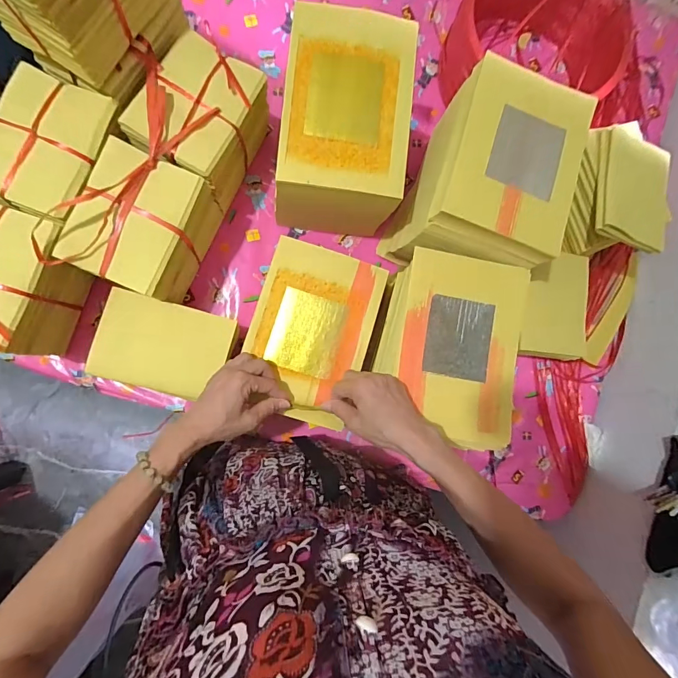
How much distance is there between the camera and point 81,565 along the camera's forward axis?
33.1 centimetres

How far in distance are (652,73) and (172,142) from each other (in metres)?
0.89

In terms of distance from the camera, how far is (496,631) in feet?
0.71

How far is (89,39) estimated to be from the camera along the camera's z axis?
1.384 ft

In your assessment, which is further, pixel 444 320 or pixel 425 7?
pixel 425 7

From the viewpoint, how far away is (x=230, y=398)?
0.44 m

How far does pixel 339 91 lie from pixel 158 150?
0.23 meters

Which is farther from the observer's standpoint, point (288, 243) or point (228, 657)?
point (288, 243)

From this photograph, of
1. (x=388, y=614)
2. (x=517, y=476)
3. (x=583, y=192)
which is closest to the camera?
(x=388, y=614)

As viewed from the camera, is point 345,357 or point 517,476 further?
point 517,476

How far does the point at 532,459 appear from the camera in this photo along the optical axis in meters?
0.65

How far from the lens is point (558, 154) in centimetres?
51.2

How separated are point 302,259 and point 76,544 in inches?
15.38

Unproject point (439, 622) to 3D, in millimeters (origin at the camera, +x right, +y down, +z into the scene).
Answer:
(57, 162, 222)

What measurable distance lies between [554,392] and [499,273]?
0.28m

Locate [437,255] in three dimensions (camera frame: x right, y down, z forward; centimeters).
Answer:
(13.3, -11.2, 52.3)

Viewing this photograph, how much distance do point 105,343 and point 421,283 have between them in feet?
1.36

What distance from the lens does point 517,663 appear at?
20.3 centimetres

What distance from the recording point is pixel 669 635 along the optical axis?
48.9cm

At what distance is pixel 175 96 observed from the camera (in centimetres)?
49.1

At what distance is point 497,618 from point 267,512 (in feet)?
0.78

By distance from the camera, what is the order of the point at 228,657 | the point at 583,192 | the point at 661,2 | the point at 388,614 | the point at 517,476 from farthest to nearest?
the point at 661,2
the point at 517,476
the point at 583,192
the point at 388,614
the point at 228,657

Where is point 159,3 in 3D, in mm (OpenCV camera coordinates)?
(-221, -413, 478)
